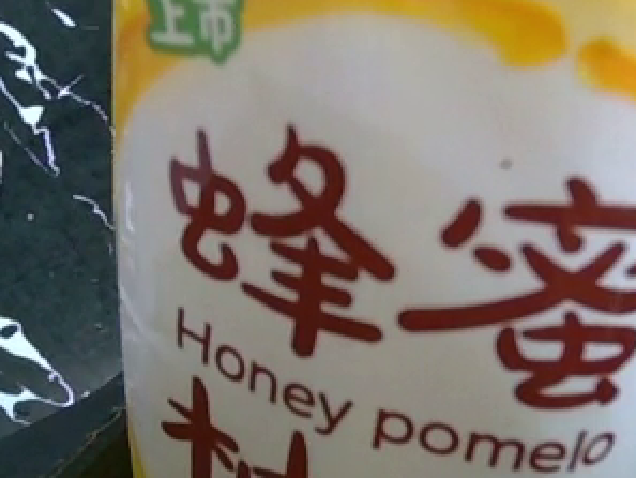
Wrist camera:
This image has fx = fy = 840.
The surface at (28, 127) further away than the surface at (153, 335)? Answer yes or no.
Yes
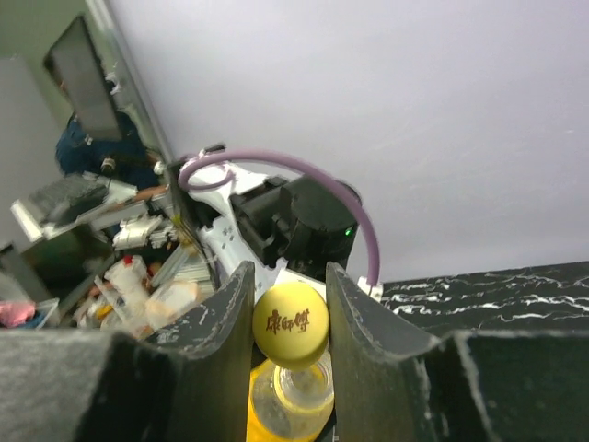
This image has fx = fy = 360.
The surface at (349, 199) further away than the surface at (567, 148)? Answer yes or no.
No
